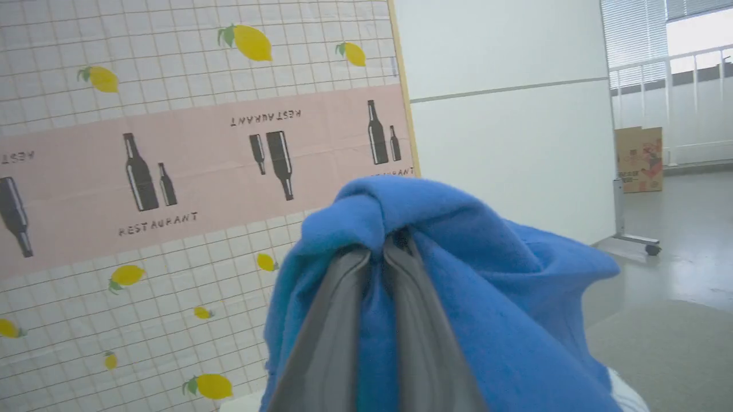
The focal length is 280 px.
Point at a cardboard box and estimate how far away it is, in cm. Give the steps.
Location: (639, 158)
Endpoints: (638, 127), (642, 191)
Size in the image = √((642 − 638)² + (191 − 127)²) = 64 px
Actual size ≈ 49.6 cm
Distance = focal length × actual size / size in the image = 280 × 49.6 / 64 = 217.0 cm
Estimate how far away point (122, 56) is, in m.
0.60
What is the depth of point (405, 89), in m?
0.81
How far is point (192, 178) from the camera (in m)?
0.66
